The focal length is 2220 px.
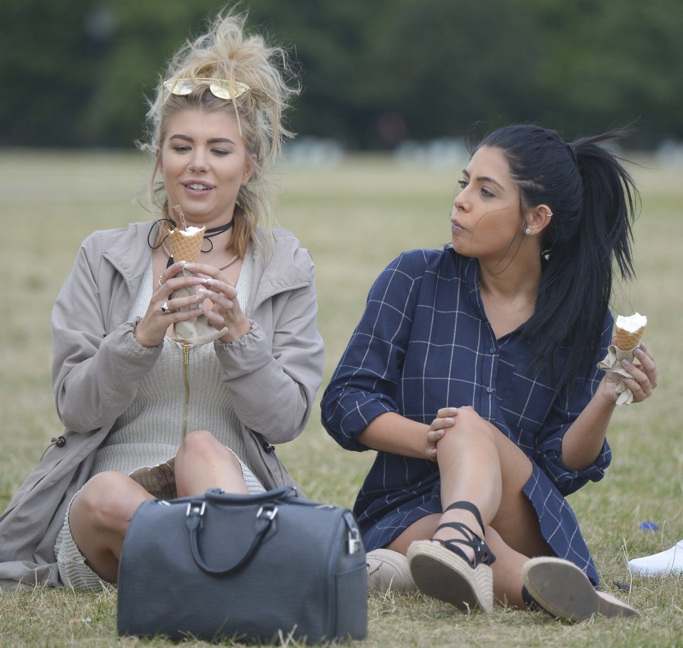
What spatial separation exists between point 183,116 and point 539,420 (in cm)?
169

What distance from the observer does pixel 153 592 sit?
6082 mm

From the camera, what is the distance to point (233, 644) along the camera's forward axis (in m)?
6.00

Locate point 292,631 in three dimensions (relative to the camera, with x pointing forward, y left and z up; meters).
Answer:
(5.96, 0.13, -0.83)

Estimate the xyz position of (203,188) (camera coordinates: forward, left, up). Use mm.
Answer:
(7887, 492, 481)

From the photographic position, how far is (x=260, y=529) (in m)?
5.98

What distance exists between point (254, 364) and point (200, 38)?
1755 millimetres

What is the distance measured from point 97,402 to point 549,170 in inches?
75.6

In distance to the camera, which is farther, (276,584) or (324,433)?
(324,433)

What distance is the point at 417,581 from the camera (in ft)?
21.5

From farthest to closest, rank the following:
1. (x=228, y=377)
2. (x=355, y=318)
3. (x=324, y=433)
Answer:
(x=355, y=318)
(x=324, y=433)
(x=228, y=377)

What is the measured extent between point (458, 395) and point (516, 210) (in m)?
0.71

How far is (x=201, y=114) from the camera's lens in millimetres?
7934

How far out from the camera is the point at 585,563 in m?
7.60

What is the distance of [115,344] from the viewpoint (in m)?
7.04

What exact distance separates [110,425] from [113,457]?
15 cm

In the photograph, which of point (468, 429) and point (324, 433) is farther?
point (324, 433)

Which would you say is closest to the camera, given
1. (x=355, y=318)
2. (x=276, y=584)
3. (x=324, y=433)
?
(x=276, y=584)

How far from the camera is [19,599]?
279 inches

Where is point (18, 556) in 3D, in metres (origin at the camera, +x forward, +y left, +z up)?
(7.62, 1.11, -0.80)

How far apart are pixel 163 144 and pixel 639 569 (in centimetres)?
233

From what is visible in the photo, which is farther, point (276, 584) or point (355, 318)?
point (355, 318)

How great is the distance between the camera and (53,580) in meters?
7.52
